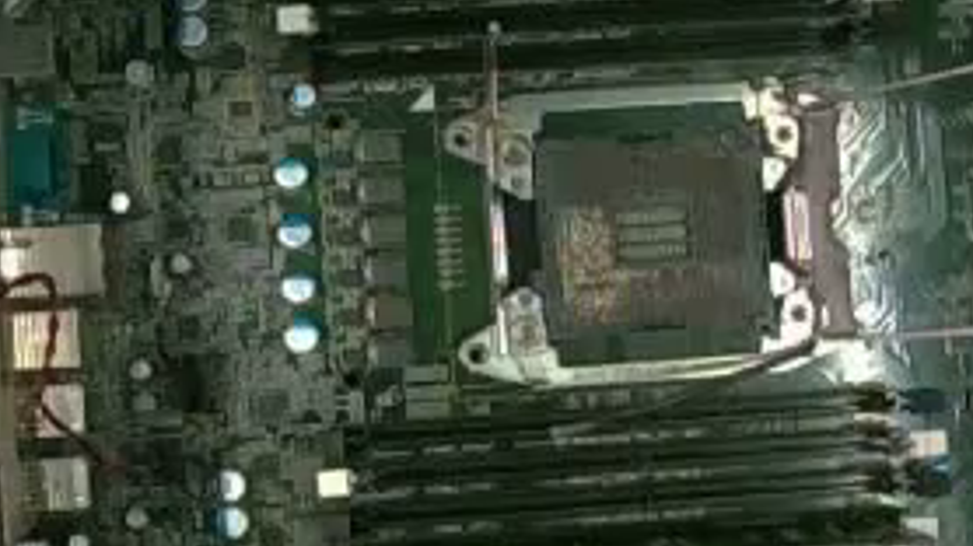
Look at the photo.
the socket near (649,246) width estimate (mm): 57
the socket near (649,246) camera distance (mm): 357
